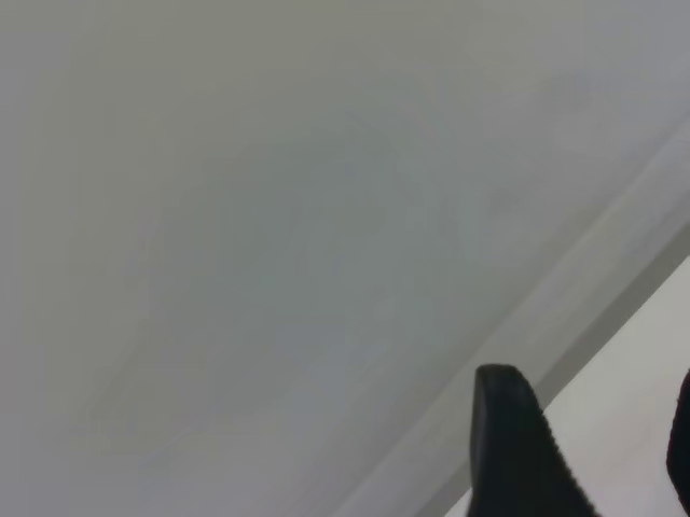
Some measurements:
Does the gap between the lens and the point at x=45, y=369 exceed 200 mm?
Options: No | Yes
Yes
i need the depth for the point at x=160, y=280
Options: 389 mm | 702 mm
389 mm
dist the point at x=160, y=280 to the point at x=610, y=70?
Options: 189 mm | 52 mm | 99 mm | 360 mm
360 mm
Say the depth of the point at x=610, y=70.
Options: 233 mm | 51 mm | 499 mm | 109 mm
499 mm
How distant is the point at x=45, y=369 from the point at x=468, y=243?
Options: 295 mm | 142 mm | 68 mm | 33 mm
295 mm
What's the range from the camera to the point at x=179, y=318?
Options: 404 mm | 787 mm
404 mm
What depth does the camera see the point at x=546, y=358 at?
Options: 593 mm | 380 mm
593 mm
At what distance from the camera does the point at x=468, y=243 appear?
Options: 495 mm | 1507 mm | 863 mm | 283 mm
495 mm
